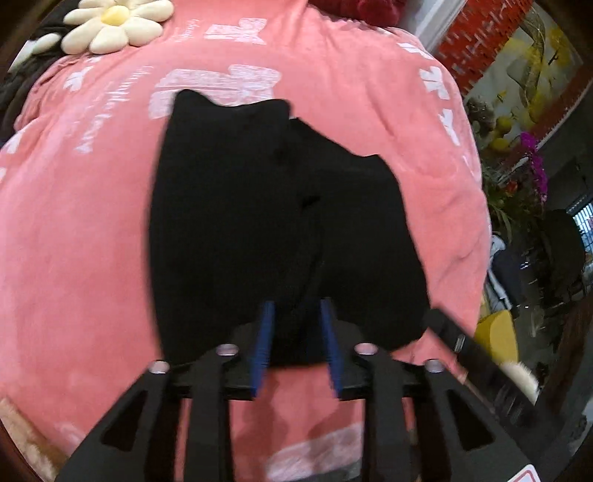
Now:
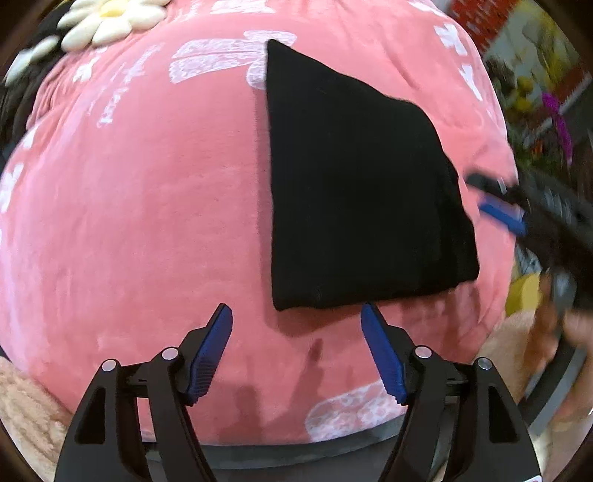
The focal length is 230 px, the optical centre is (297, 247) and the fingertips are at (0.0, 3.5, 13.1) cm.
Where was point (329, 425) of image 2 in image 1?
[291, 468]
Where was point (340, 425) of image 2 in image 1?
[301, 469]
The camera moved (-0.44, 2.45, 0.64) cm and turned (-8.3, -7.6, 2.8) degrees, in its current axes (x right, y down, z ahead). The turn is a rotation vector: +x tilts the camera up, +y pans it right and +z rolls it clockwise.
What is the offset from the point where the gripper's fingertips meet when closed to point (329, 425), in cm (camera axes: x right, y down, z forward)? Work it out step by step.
Match in image 1: (291, 468)
Lens distortion: too large to triangulate
Estimated depth ~ 16.0 cm
Right of the camera ~ 2.9 cm
Down from the camera ~ 16.0 cm
Offset = (right, down, depth) - fingertips = (2.9, 16.0, 16.0) - (0.0, 3.5, 13.1) = (2.9, 12.5, 2.9) cm
Between the fingers? no
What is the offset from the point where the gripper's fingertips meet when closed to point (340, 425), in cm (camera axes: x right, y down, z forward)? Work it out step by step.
Match in image 1: (301, 469)
Lens distortion: too large to triangulate
Estimated depth ~ 16.1 cm
Right of the camera ~ 4.0 cm
Down from the camera ~ 16.3 cm
Offset = (right, down, depth) - fingertips = (4.0, 16.3, 16.1) - (0.0, 3.5, 13.1) = (4.0, 12.8, 3.0) cm
Between the fingers? no
